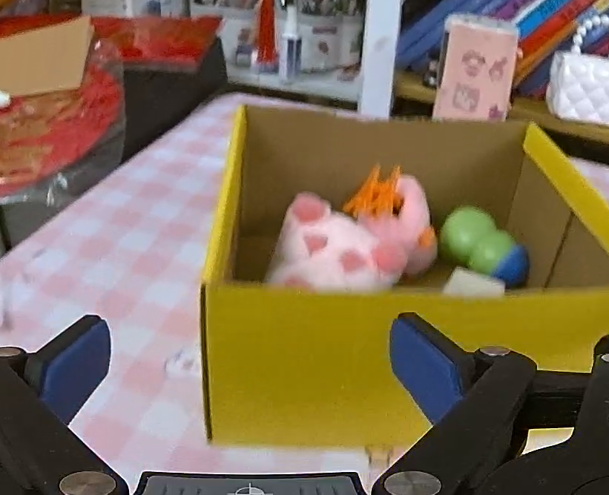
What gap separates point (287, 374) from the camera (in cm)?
25.5

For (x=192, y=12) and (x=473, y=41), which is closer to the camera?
(x=473, y=41)

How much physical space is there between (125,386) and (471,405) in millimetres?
275

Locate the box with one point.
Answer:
(323, 344)

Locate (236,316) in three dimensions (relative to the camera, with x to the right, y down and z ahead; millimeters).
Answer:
(-29, 29, 233)

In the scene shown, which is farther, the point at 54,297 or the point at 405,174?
the point at 405,174

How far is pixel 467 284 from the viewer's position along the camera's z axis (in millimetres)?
377

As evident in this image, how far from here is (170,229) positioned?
460 millimetres

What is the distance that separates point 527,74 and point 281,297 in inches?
24.15

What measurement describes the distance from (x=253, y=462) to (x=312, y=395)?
57mm

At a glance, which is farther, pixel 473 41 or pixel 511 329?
pixel 473 41

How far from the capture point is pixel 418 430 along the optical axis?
0.287 metres

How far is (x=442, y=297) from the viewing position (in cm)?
23.0

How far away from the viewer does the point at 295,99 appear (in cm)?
81.6

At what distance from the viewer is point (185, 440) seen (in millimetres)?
290

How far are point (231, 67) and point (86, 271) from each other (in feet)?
1.685

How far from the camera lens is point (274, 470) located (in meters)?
0.281

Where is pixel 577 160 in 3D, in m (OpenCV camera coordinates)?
(0.355, -0.103, 0.649)
